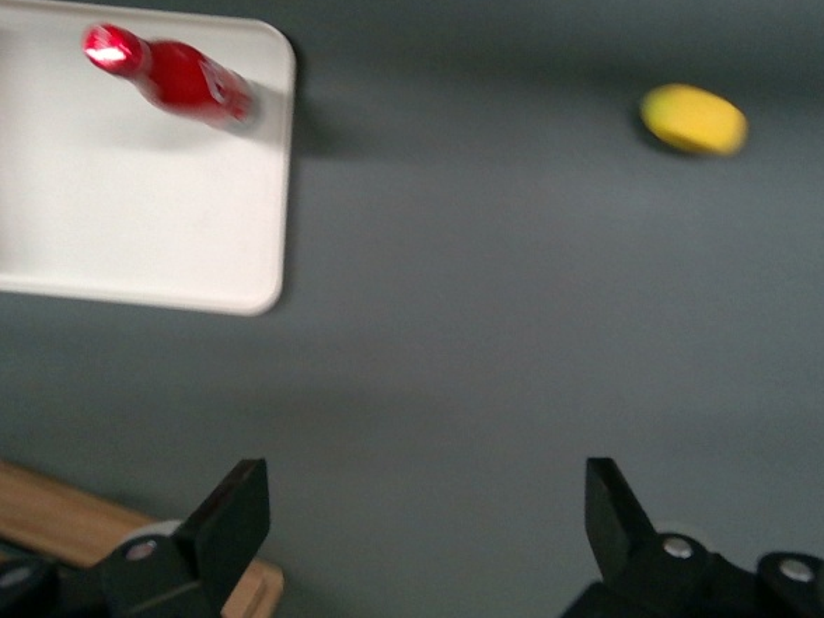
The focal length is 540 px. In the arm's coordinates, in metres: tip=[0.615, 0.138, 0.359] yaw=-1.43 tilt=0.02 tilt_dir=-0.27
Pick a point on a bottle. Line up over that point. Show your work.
Bottle: at (173, 74)
Going straight down, the gripper lands at: (444, 295)
Offset right in the picture ~ -0.178 m
Offset up in the picture ~ 0.175 m
Picture right, in the arm's axes = (cos(yaw), sin(yaw)) = (cos(-1.43), sin(-1.43)) = (0.140, -0.990)
Picture up, in the arm's axes = (-sin(yaw), cos(yaw)) = (0.990, 0.140)
Move = offset right * picture right + offset up * picture up = -0.178 * (0.140, -0.990) + 0.175 * (0.990, 0.140) = (0.148, 0.201) m
Goal = tip + move = (0.615, 0.138) + (0.148, 0.201) = (0.763, 0.339) m
Length of the move = sqrt(0.148**2 + 0.201**2) = 0.250 m
Already lined up (within 0.02 m)? 0.250 >= 0.02, so no
